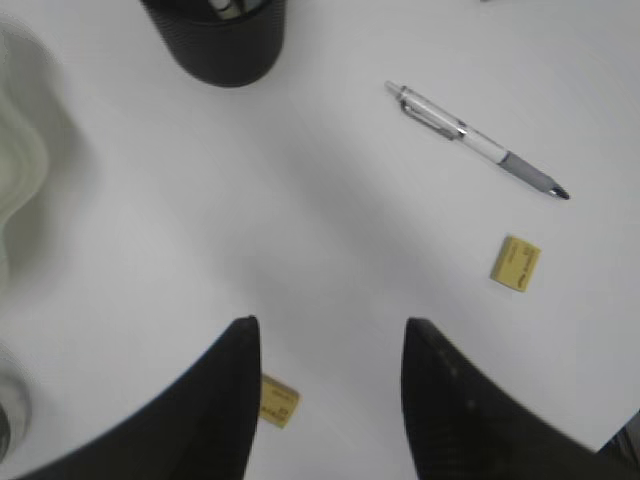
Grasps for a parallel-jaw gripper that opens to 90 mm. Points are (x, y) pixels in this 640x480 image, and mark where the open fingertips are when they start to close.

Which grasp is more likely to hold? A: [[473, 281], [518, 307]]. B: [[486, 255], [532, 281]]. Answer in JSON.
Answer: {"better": "B", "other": "slips"}

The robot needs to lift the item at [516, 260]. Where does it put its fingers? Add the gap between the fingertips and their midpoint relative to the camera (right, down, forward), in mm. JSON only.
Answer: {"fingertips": [[483, 251], [540, 275]], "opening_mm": 43, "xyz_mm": [130, 28, 335]}

